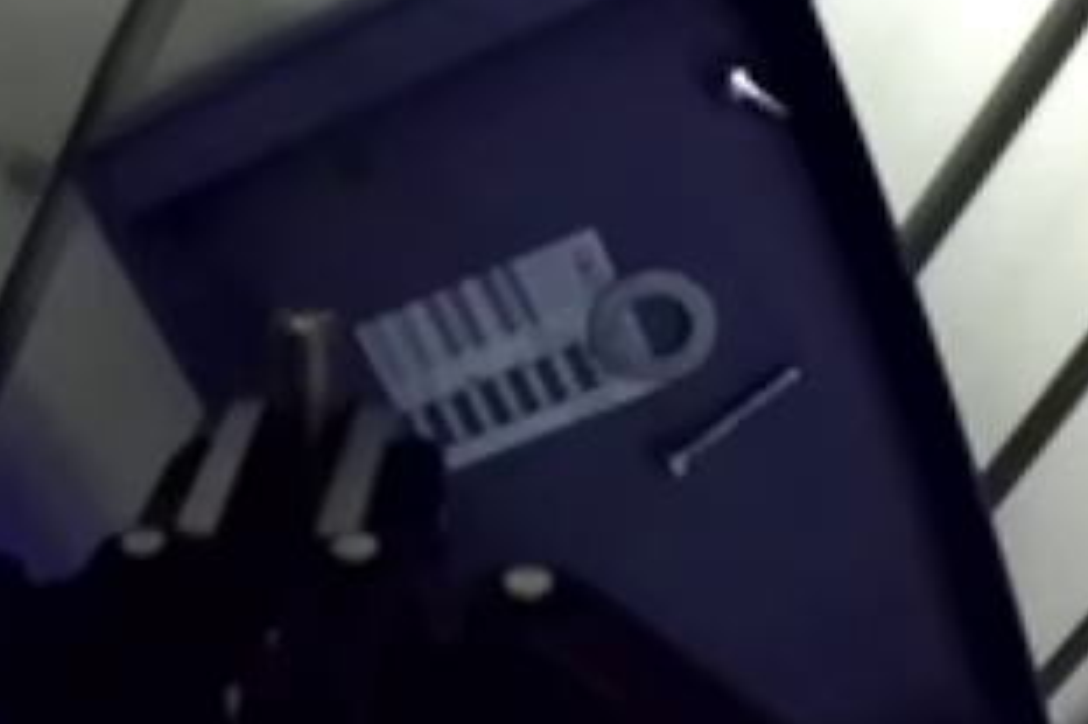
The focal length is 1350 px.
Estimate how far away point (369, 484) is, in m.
0.15
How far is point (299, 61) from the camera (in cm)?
21.7
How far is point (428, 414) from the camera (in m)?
0.26
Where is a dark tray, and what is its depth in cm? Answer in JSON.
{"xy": [477, 148], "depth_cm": 24.4}
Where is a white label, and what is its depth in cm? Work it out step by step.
Location: (491, 379)
Edge pixels: (473, 273), (538, 436)
Size in the image = √((538 - 473)² + (436 - 273)²) = 175 px
True size ≈ 3.5 cm
Depth = focal length × true size / size in the image = 1350 × 3.5 / 175 = 27.0 cm
